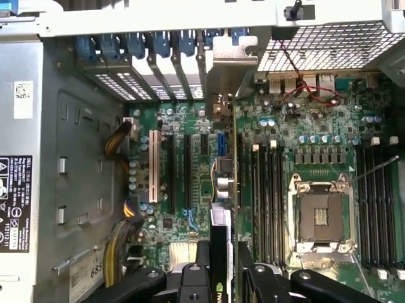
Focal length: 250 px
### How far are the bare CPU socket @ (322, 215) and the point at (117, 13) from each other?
290 mm

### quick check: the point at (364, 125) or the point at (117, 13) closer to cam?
The point at (117, 13)

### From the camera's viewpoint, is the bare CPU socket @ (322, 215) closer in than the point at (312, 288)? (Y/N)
N

